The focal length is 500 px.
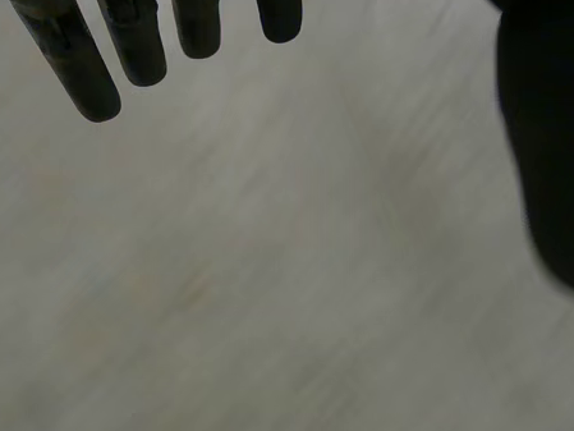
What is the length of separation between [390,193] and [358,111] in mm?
110

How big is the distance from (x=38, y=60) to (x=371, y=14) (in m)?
0.411

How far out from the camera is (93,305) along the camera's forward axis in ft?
1.828

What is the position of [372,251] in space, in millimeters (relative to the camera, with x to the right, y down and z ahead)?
(102, 43, 598)

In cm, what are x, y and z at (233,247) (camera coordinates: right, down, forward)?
(-6.2, 3.7, 58.3)

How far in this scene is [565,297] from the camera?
611mm

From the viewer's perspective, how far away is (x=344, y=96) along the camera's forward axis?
24.80 inches

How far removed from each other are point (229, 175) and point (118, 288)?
0.180 meters

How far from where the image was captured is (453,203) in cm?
61.8

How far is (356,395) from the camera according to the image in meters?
0.566

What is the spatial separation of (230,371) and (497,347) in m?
0.319

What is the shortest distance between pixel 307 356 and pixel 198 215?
0.672 feet

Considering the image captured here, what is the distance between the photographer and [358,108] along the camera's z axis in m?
0.629

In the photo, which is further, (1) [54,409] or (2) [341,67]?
(2) [341,67]

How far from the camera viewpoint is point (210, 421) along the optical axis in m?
0.547

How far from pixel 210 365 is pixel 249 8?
0.437 m

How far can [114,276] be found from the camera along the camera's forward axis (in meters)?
0.565

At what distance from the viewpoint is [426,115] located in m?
0.636

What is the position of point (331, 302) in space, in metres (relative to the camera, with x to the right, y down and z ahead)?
(0.052, 0.102, 0.583)
